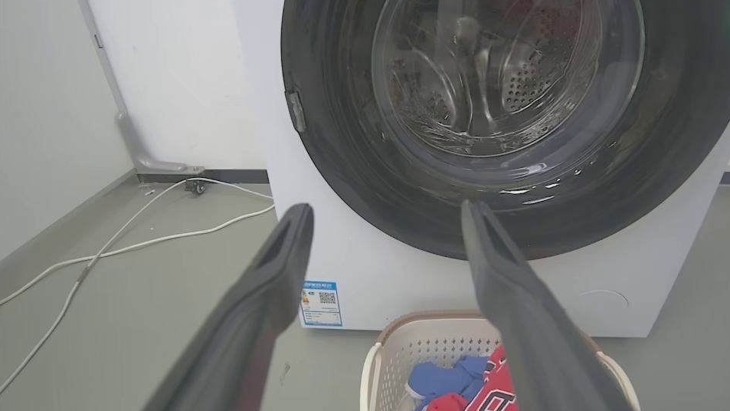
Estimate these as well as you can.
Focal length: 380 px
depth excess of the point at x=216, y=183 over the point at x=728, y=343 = 67.1 cm
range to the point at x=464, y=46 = 43.9 cm
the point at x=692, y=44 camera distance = 32.9 cm
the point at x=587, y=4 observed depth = 37.2 cm
